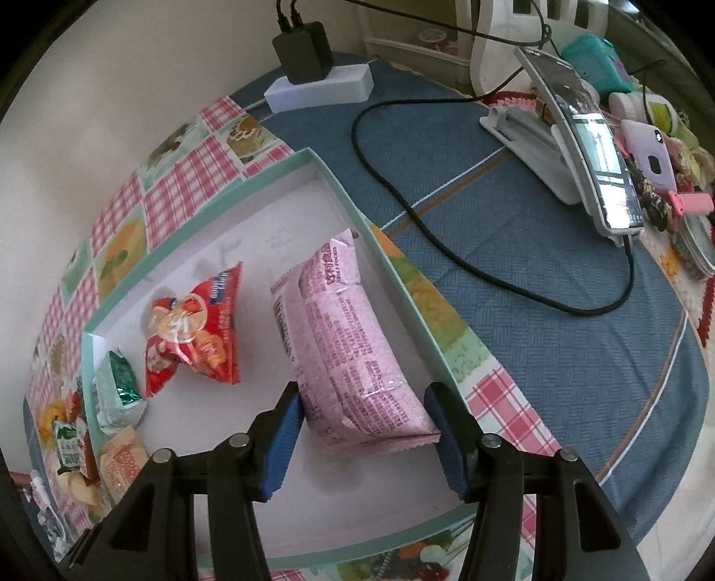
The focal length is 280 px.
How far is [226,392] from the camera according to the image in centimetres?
15.0

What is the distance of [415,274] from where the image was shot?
0.499 ft

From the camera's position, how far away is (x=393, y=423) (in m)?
0.091

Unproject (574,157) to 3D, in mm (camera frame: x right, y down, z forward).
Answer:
(136, -100, 115)

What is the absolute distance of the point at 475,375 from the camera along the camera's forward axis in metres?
0.131

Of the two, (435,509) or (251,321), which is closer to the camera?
(435,509)

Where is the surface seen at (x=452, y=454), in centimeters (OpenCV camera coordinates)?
(2.9, 4.4, 7.6)

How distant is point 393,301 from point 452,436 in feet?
0.252

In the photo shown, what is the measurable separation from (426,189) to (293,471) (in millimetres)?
191

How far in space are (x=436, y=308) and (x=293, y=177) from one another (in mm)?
132

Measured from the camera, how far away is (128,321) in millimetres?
189

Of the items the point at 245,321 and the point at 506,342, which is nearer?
the point at 506,342

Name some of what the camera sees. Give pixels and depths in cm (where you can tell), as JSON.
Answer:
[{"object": "red snack bag", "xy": [194, 330], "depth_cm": 12.6}, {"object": "black cable", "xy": [425, 223]}, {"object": "long pink snack packet", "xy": [349, 352], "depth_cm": 10.2}, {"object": "black charger", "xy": [302, 54]}, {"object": "stand", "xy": [538, 152], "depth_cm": 15.5}]

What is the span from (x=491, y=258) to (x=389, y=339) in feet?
0.251

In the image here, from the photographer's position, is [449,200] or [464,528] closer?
[464,528]

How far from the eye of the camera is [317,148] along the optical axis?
20.0 centimetres

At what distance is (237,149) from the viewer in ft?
0.737

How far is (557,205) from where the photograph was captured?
147 mm
